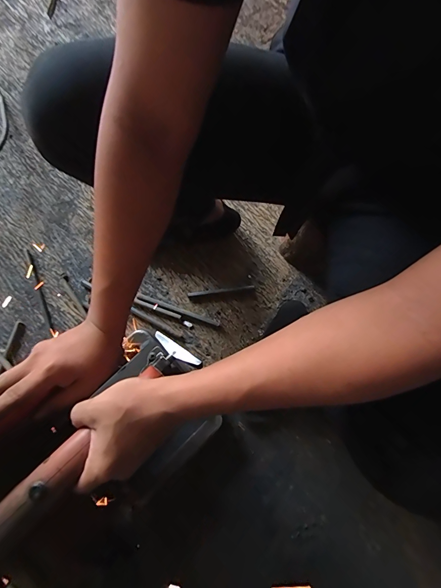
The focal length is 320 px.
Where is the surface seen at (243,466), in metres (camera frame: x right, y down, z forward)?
(0.048, 0.358, 0.670)

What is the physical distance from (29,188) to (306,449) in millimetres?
859

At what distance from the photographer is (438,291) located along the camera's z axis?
20.0cm

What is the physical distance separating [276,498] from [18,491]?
1.776 ft

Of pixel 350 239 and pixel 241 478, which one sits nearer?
pixel 350 239

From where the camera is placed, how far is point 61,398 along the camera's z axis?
1.134ft

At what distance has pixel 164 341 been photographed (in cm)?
62.4

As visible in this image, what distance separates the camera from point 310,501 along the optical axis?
0.66 meters

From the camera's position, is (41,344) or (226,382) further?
(41,344)

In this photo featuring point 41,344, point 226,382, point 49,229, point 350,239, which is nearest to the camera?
point 226,382

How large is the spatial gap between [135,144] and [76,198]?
1.825ft

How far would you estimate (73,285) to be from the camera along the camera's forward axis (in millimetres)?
718

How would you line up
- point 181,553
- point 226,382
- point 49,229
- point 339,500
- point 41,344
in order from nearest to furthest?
point 226,382 < point 41,344 < point 181,553 < point 339,500 < point 49,229

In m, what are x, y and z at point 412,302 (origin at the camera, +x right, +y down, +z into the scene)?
(0.126, 0.005, 0.210)

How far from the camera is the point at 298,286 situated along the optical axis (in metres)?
0.74

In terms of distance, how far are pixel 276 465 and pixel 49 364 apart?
54.8 centimetres

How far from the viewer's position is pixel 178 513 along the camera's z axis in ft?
1.93

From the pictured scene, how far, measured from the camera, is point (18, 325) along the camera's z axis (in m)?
0.70

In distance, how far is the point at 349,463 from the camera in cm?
67.1

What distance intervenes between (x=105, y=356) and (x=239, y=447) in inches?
16.90

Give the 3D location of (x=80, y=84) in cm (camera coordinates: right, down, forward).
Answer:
(-14.6, -21.8, 33.3)

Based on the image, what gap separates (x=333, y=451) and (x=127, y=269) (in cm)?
60.0

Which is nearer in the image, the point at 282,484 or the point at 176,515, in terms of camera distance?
the point at 176,515
